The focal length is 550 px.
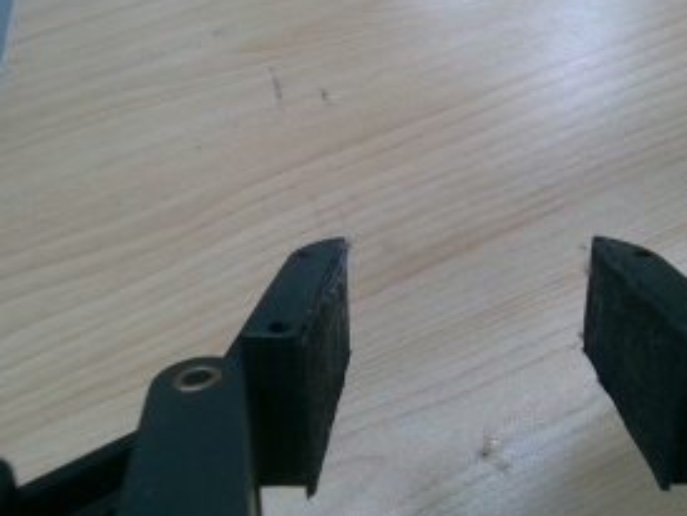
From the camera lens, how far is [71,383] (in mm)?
201

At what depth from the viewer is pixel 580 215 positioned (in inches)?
7.46

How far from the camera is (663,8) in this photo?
0.248 meters

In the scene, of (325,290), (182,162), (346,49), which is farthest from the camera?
(346,49)

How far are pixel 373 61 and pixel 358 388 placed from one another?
0.173 meters

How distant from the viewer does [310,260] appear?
96 mm

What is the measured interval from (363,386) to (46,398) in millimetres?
110

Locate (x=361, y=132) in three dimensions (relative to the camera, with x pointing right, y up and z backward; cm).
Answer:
(0.8, 5.6, -24.4)

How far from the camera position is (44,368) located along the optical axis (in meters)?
0.208

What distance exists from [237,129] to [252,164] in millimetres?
29

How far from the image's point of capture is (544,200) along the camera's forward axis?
197 mm

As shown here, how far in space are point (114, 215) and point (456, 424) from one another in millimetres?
173

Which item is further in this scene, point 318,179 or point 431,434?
point 318,179

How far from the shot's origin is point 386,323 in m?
0.183

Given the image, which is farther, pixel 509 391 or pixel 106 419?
pixel 106 419

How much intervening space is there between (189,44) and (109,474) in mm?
301

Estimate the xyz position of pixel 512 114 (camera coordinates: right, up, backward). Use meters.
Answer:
(0.073, 0.062, -0.229)

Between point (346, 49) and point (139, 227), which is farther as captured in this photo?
point (346, 49)

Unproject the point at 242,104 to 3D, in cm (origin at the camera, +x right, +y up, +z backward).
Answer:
(-4.9, 7.6, -27.7)

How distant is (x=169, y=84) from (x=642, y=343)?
283 mm

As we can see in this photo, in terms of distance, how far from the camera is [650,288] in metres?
0.079

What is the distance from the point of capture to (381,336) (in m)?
0.181

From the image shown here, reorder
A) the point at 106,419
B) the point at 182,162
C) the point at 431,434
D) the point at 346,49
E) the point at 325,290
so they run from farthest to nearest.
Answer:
1. the point at 346,49
2. the point at 182,162
3. the point at 106,419
4. the point at 431,434
5. the point at 325,290
